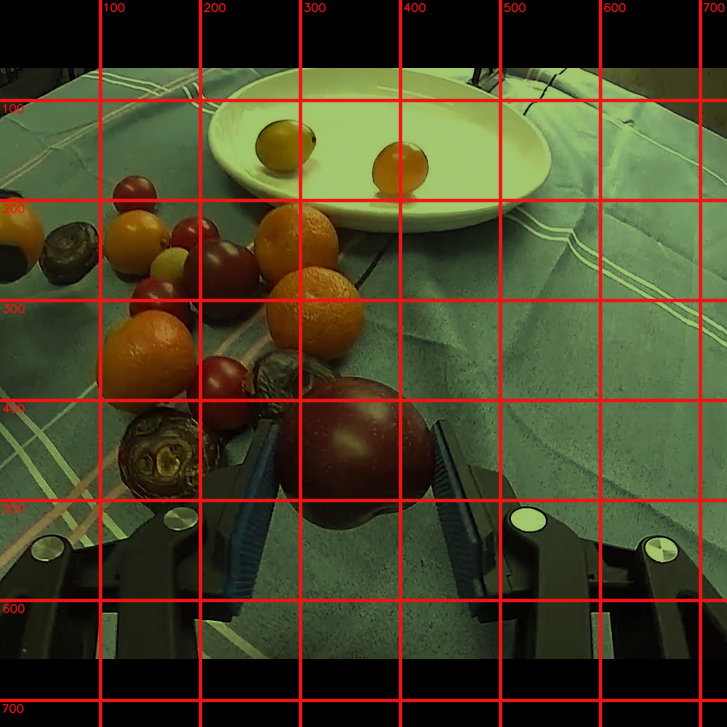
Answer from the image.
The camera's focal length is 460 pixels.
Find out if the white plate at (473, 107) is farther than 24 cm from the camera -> Yes
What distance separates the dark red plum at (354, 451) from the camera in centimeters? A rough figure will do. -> It's 10 cm away.
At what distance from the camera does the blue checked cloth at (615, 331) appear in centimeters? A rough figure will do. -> Roughly 24 cm from the viewpoint.
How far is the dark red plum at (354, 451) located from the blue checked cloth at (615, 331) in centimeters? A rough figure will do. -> It's about 20 cm.
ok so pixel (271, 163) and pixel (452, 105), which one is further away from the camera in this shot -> Pixel (452, 105) is farther.
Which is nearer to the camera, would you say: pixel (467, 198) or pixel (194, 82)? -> Pixel (467, 198), it seems.
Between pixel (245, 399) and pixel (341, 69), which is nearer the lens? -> The closer one is pixel (245, 399).
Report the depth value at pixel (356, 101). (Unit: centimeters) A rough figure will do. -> Estimated at 37 cm.
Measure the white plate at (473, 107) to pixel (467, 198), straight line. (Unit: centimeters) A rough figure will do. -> Just about 14 cm.
